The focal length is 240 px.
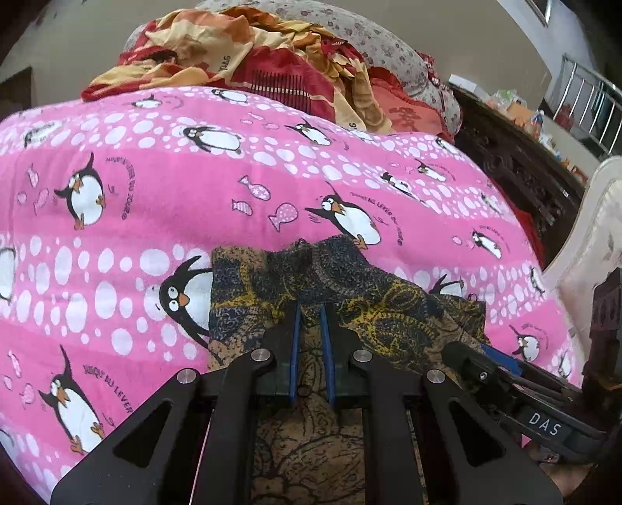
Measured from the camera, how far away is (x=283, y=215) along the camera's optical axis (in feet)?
0.464

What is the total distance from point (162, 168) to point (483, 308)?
0.268 meters

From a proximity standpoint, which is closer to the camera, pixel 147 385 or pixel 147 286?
pixel 147 385

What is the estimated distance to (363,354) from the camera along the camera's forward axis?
0.076 meters

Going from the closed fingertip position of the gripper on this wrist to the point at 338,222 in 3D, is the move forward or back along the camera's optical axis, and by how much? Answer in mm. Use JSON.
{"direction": "forward", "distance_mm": 22}

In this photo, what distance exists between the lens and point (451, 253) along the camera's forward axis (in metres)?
0.184

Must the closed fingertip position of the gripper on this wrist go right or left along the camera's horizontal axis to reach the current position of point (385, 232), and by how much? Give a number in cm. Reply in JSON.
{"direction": "right", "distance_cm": 5.4}

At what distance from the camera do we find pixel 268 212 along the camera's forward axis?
0.138m

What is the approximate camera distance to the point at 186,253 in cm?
11.4

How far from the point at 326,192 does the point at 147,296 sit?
0.133 metres

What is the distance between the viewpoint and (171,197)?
0.119 m

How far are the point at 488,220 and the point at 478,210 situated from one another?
0.019 metres

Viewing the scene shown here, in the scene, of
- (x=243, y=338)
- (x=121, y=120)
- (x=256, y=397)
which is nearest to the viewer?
(x=256, y=397)

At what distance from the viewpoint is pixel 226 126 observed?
7.47 inches

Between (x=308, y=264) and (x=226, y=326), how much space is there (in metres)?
0.054

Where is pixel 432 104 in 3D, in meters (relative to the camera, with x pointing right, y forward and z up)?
(0.481, 0.693, 0.570)

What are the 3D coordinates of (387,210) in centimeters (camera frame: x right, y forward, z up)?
(6.2, 17.7, 3.3)

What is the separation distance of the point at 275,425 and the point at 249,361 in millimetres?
46

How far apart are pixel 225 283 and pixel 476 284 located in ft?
0.692

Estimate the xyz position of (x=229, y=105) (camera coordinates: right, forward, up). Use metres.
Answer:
(-0.089, 0.225, 0.169)

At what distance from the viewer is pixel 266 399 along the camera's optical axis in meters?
0.064

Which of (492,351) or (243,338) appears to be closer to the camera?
(243,338)

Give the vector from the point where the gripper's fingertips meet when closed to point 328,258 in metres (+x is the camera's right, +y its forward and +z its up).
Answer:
(0.012, 0.001, 0.032)

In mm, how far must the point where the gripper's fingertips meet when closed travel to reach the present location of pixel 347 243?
48

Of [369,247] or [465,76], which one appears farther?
[465,76]

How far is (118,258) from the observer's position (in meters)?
0.102

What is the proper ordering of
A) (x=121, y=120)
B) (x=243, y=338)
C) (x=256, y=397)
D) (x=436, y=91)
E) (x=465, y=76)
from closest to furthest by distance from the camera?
(x=256, y=397) < (x=243, y=338) < (x=121, y=120) < (x=436, y=91) < (x=465, y=76)
